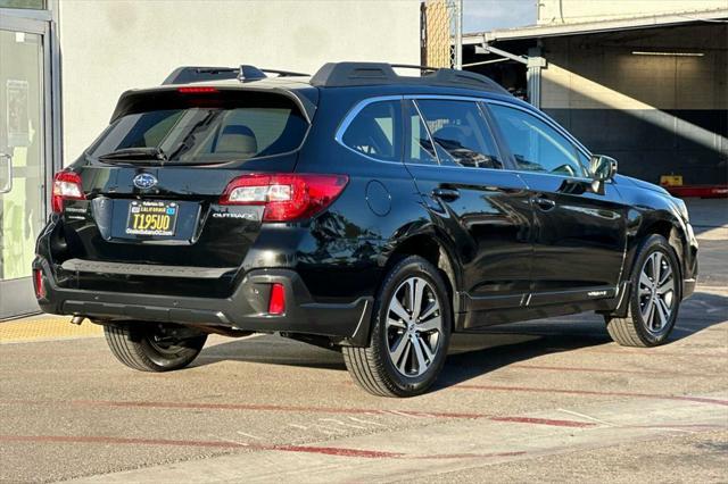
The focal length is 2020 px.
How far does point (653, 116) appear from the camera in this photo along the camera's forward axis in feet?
187

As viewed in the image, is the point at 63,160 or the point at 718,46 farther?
the point at 718,46

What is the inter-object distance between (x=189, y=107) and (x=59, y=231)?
0.96 meters

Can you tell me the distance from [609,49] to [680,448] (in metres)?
47.3

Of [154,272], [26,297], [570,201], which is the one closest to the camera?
[154,272]

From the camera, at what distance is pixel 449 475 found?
8446mm

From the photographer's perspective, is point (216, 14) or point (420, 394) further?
point (216, 14)

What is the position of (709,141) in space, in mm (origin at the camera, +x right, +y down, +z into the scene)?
(9913, -2891, 58080)

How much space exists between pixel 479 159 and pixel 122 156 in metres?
2.27

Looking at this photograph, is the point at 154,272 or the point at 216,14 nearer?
the point at 154,272

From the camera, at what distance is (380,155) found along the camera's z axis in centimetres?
1088

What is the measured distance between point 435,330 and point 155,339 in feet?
6.27

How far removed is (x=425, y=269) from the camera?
10.9 metres

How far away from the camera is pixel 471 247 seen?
11.5 m

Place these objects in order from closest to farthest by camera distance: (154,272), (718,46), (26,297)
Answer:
1. (154,272)
2. (26,297)
3. (718,46)

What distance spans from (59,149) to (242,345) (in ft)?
12.2

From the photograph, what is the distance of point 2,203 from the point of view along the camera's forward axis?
16.0 m

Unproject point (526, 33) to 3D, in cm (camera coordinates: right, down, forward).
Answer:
(414, -533, 5169)

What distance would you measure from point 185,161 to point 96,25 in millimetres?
7119

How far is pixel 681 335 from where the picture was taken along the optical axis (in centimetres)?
1500

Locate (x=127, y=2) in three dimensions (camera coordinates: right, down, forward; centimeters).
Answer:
(-205, -208, 1754)

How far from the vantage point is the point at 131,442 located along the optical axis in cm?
924

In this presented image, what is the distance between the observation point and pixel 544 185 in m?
12.5
